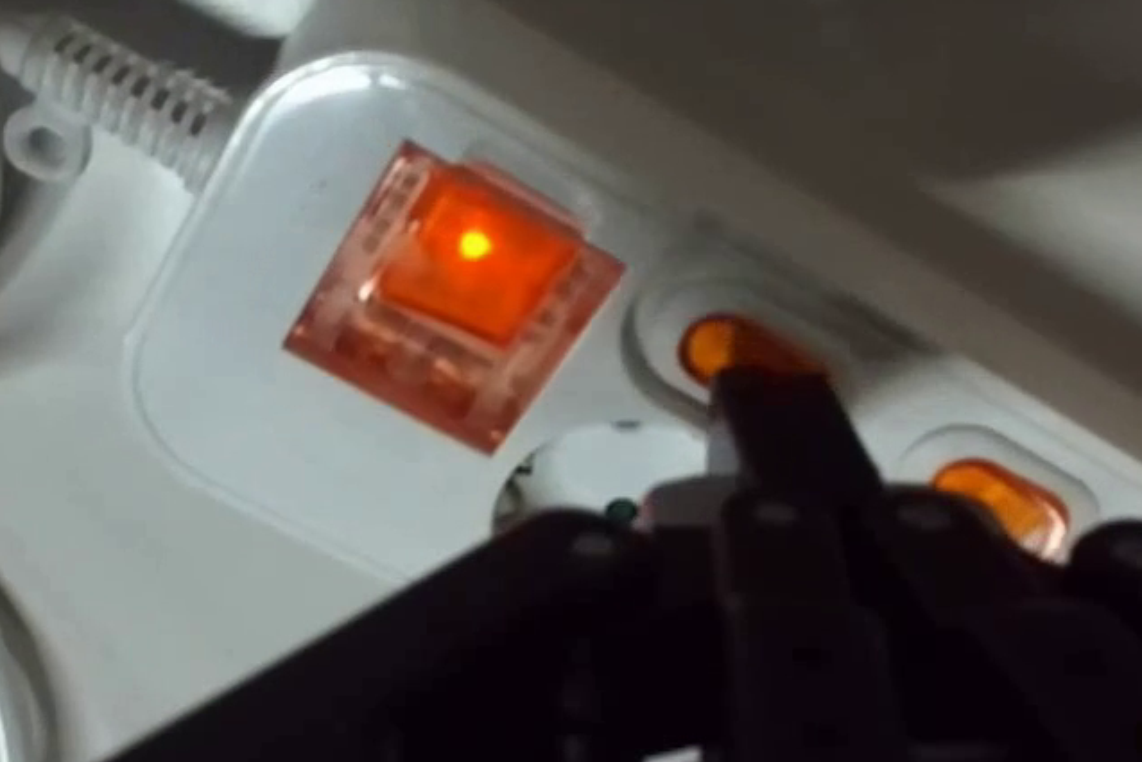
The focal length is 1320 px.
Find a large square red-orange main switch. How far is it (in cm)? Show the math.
Location: (474, 269)
Opposite edges: (347, 234), (560, 361)
Span in the image = sqrt((560 - 347)^2 + (361 - 234)^2) = 248 px
Physical span ≈ 3.3 cm
Depth = focal length * physical span / span in the image = 1320 * 3.3 / 248 = 17.6 cm
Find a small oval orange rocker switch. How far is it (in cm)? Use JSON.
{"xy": [730, 348], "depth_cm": 17.5}
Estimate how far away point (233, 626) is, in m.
0.254
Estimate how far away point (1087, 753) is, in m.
0.088
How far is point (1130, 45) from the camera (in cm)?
19.1
